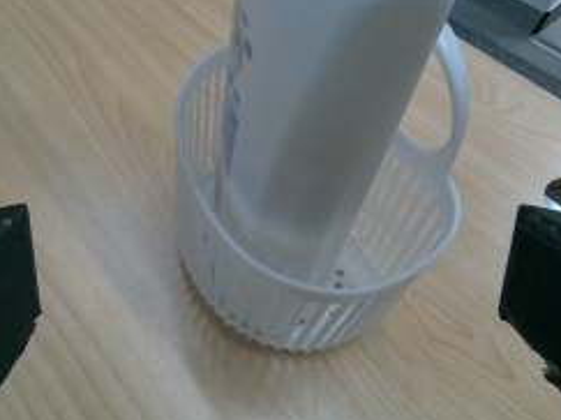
Comparing point (393, 171) with point (35, 40), the object at greater depth is point (35, 40).
The white slotted basket at (289, 298) and point (273, 137) are six centimetres apart.
From where the picture was taken, the white slotted basket at (289, 298) is about eighteen centimetres away.
The distance from the camera to point (273, 137) is fifteen centimetres.
Straight-line distance, point (35, 40) to point (393, 171): twenty-nine centimetres.
The distance between the lens and point (24, 195) is twenty-eight centimetres.
Of point (271, 21) and point (409, 342), the one farther from the camera is point (409, 342).
